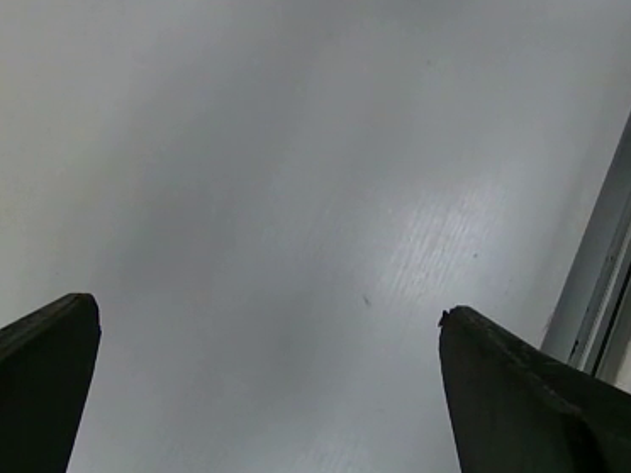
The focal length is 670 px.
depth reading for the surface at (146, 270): 12.8 inches
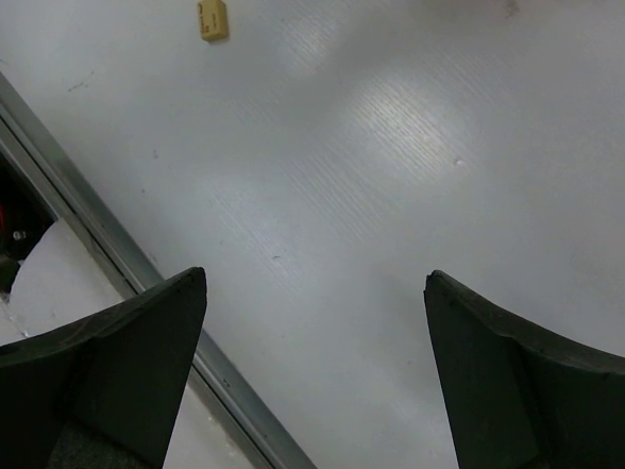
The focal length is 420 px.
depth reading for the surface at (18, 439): 2.6 inches
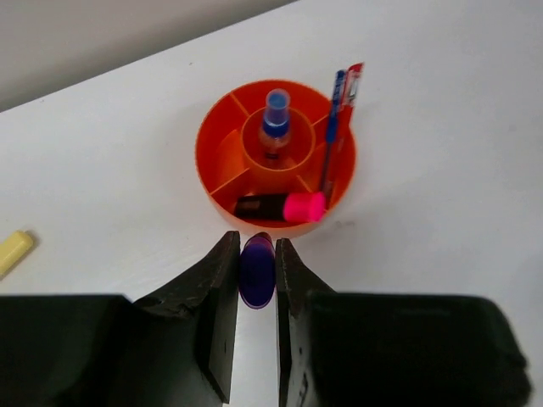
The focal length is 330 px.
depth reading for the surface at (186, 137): 16.0 inches
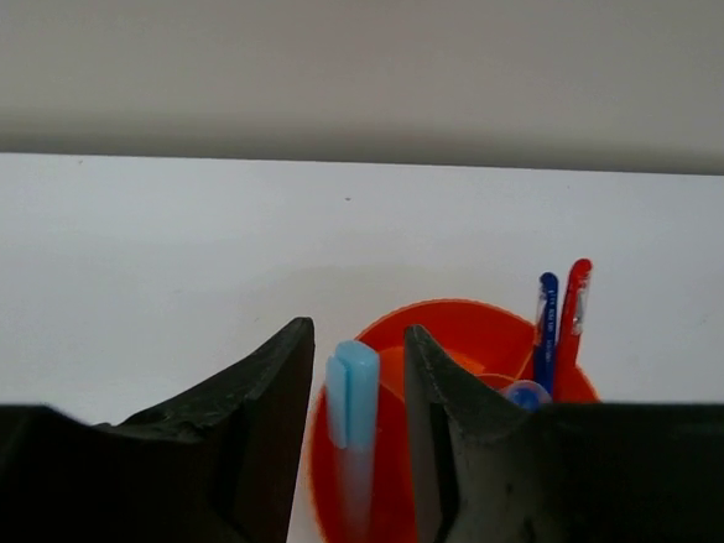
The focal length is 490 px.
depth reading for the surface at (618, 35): 12.5 inches
